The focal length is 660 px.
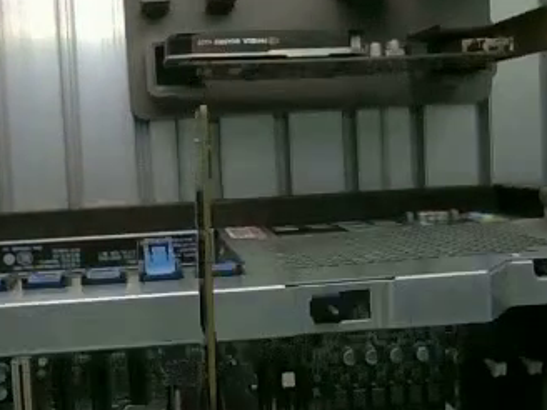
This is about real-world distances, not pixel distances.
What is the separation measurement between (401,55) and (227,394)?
20.9 centimetres

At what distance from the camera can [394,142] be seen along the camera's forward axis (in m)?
0.396

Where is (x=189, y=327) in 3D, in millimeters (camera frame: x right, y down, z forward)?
(-27, 39, 208)

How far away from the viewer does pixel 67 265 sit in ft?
1.130

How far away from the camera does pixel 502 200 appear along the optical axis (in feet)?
1.263

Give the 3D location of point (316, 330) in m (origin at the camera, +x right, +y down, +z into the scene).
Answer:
(0.013, 0.040, 0.217)

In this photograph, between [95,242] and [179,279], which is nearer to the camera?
[179,279]

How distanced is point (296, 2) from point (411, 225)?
0.448ft

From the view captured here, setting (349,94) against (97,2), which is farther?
(349,94)

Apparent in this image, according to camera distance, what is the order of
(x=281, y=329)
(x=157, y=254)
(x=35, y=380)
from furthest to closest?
(x=35, y=380), (x=157, y=254), (x=281, y=329)

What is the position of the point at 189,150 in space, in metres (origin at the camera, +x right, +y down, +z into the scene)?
(-0.048, -0.031, 0.371)

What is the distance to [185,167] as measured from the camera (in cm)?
37.1

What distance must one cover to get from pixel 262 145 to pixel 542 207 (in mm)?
148

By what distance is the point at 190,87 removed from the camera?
1.077ft

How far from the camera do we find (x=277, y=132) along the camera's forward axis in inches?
14.99

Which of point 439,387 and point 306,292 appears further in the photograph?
point 439,387

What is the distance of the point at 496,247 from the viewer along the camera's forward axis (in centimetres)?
27.1

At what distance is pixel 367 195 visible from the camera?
38.0cm

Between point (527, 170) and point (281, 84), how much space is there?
6.24 inches

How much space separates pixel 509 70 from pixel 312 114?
12.1 centimetres

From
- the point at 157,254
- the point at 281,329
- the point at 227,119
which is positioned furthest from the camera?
the point at 227,119

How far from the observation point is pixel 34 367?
33.8 centimetres

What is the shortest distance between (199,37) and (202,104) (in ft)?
0.254
